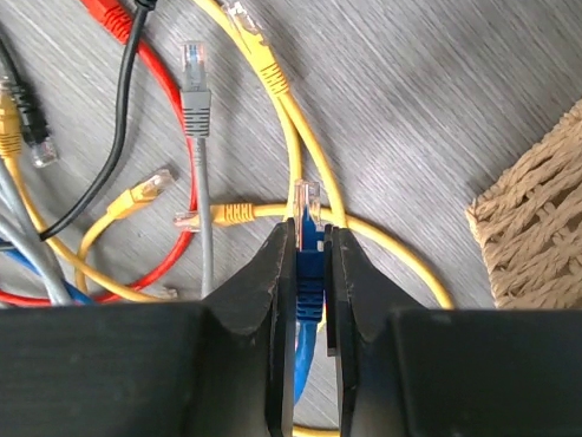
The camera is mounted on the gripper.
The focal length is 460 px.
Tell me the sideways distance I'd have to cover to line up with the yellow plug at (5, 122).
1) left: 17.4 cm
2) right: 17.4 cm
1
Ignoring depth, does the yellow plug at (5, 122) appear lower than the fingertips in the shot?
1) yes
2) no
2
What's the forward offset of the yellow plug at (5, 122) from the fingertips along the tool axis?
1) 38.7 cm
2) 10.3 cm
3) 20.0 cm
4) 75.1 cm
2
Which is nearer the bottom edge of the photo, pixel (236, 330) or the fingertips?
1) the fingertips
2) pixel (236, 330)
2
